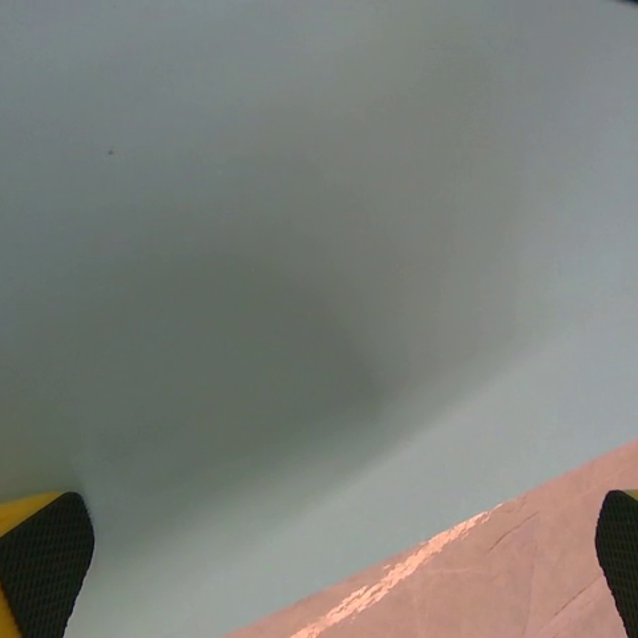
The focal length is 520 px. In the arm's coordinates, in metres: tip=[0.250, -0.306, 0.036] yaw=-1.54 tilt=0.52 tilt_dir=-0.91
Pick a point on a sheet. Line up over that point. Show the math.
Sheet: pixel (318, 265)
Where the gripper would land: (302, 475)
Error right in the picture ~ 0.003 m
Error up in the picture ~ 0.044 m
Picture right, in the arm's axes = (cos(yaw), sin(yaw)) = (cos(-1.54), sin(-1.54)) = (0.031, -1.000)
Picture up, in the arm's axes = (-sin(yaw), cos(yaw)) = (1.000, 0.031)
Move = error right * picture right + error up * picture up = 0.003 * (0.031, -1.000) + 0.044 * (1.000, 0.031) = (0.044, -0.002) m
Goal = tip + move = (0.250, -0.306) + (0.044, -0.002) = (0.294, -0.308) m
Length of the move = sqrt(0.044**2 + (-0.002)**2) = 0.044 m
Lined up to begin with (within 0.02 m)? 0.044 >= 0.02, so no
